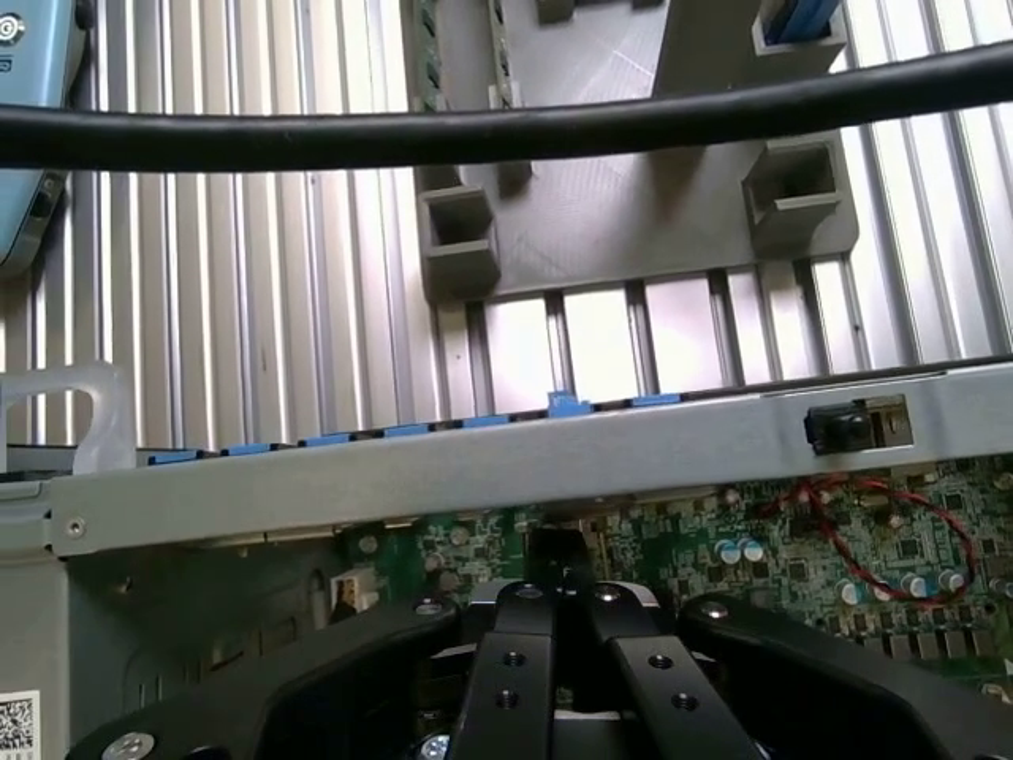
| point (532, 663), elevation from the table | 205 millimetres |
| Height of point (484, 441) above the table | 172 millimetres |
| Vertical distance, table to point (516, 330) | 0 millimetres |
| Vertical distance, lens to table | 298 millimetres |
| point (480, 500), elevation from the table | 171 millimetres |
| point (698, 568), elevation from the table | 19 millimetres |
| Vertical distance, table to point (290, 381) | 0 millimetres |
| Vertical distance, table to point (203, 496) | 171 millimetres |
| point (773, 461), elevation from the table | 171 millimetres |
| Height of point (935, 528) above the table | 21 millimetres |
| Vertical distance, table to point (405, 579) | 16 millimetres |
